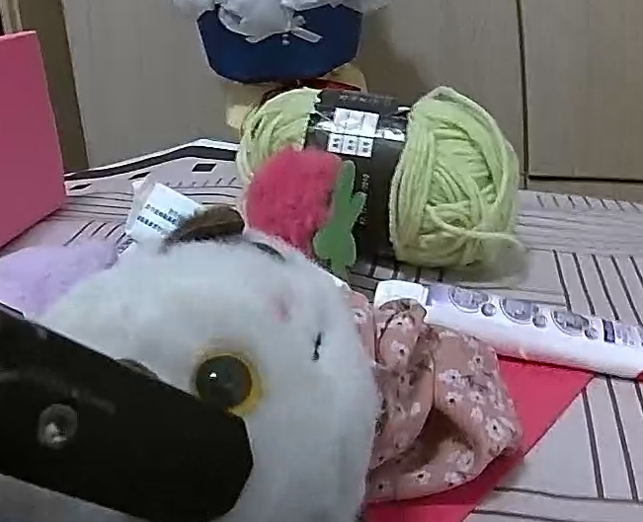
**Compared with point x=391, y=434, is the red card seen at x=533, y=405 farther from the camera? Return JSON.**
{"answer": true}

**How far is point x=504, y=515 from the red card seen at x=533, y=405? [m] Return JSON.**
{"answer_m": 0.056}

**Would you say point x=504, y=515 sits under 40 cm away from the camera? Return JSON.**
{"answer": true}

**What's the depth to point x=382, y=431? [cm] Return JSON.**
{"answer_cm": 16.9}

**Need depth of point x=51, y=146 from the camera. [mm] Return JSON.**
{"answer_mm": 426}

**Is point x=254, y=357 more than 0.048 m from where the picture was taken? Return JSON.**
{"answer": true}

